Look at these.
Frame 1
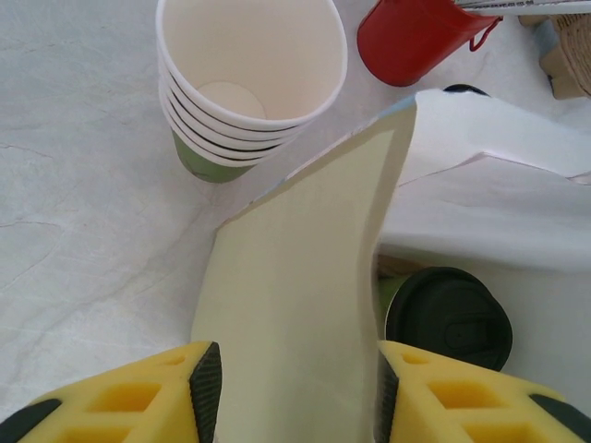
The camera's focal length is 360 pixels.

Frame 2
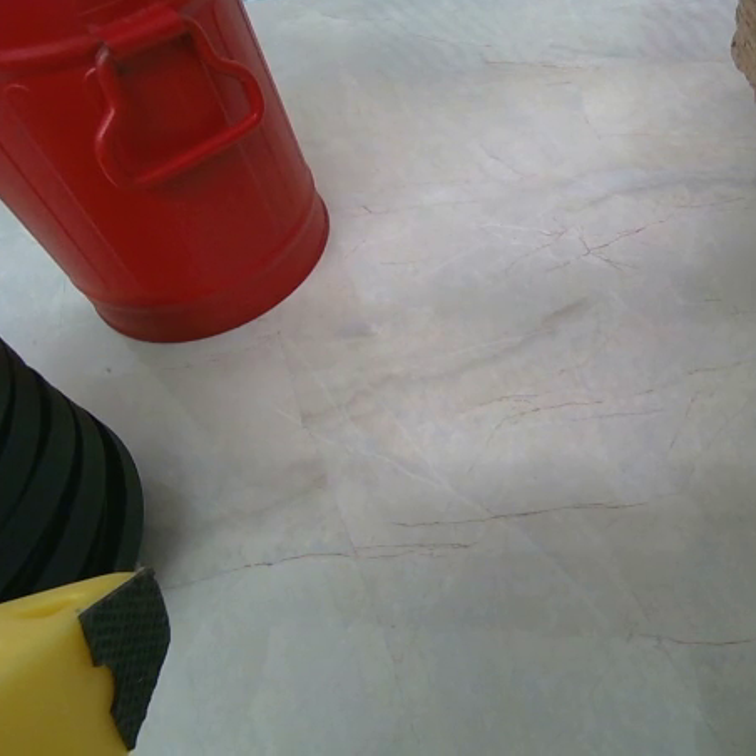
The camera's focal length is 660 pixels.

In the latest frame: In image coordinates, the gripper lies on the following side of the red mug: right.
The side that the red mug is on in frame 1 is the right.
